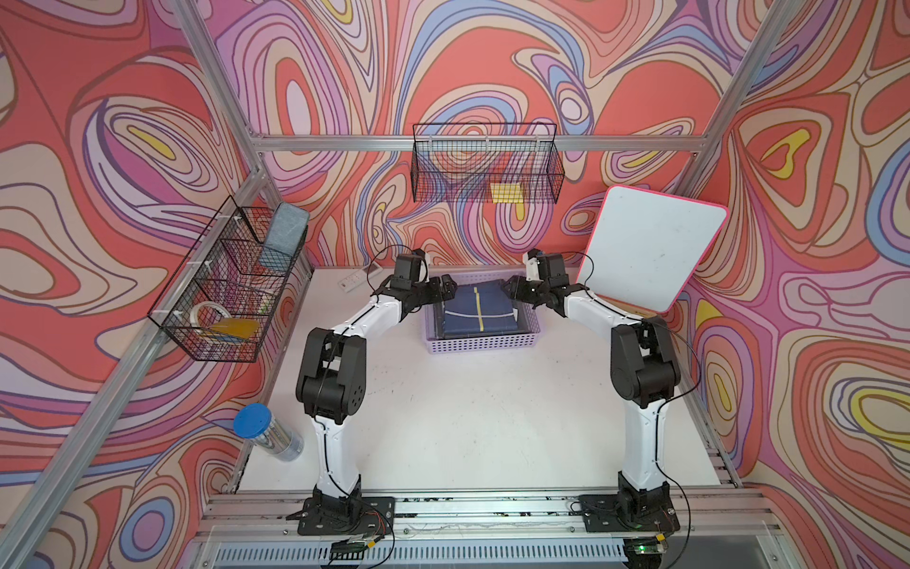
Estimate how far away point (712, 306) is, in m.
0.91
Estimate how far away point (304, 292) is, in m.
1.21
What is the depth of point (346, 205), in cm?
107.6
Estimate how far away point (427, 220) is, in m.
1.12
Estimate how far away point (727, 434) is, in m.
0.88
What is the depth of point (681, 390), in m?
0.96
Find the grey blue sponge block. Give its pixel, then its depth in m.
(288, 224), 0.822 m
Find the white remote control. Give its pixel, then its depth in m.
(351, 282), 1.163 m
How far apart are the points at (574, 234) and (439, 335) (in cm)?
56.8
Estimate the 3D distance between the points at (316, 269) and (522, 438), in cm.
89.7
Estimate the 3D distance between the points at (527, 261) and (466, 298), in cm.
23.0
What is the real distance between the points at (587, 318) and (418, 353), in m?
0.49
